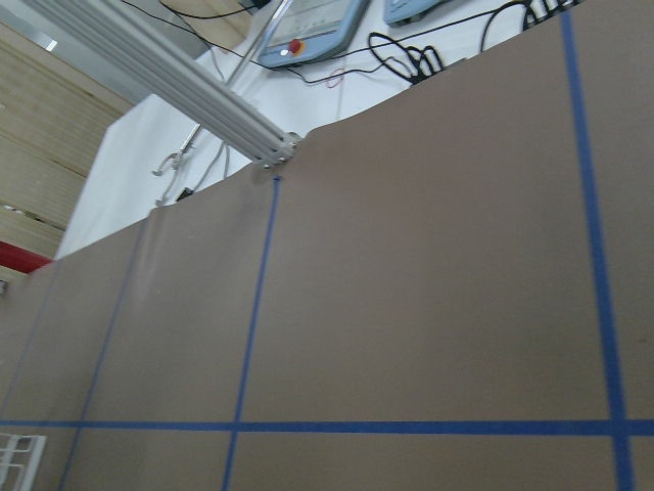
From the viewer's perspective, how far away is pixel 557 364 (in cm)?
35.5

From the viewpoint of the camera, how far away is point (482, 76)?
0.51 m

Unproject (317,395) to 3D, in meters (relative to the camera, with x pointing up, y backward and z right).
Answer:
(-0.156, -0.487, -0.010)

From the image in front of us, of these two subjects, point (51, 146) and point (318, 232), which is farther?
point (51, 146)

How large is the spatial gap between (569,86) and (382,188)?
21.0 cm

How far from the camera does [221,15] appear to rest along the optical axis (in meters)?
1.19

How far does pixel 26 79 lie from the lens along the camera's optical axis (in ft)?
7.07

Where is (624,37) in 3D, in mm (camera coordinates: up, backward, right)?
(187, -424, 269)

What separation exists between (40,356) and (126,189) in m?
0.53

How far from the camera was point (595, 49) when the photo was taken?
0.44 metres

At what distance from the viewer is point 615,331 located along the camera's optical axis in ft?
1.11

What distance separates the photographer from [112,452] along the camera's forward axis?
0.68 m

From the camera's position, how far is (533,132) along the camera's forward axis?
0.45 metres

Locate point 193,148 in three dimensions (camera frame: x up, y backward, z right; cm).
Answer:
(23.8, -118.1, -33.5)

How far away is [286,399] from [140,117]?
1.29m

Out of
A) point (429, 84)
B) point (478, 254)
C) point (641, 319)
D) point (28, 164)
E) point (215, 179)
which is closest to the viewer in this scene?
point (641, 319)

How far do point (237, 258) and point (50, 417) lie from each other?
0.50 m

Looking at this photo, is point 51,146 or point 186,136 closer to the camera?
point 186,136

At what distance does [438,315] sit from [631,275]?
0.509 ft

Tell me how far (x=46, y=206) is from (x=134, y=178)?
0.93 m

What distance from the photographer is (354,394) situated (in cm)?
45.9

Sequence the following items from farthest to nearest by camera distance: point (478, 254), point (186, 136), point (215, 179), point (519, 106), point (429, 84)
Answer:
point (186, 136), point (215, 179), point (429, 84), point (519, 106), point (478, 254)

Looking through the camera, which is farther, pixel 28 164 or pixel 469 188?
pixel 28 164
